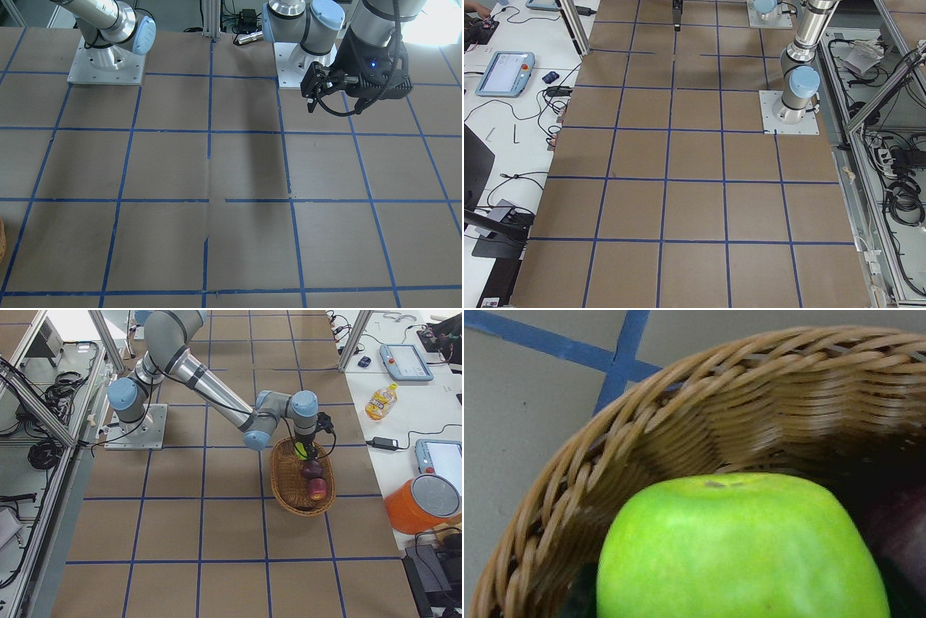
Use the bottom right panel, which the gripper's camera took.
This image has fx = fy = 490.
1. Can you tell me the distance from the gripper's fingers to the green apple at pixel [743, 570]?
0.025 metres
